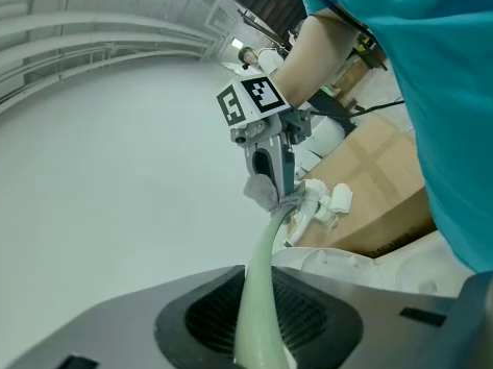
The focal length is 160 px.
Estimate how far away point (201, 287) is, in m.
0.075
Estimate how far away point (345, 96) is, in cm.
224.5
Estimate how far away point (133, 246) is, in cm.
46.6
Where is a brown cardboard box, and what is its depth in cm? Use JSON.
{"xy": [375, 161], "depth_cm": 61.3}
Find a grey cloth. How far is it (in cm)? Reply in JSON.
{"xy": [260, 189], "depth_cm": 25.6}
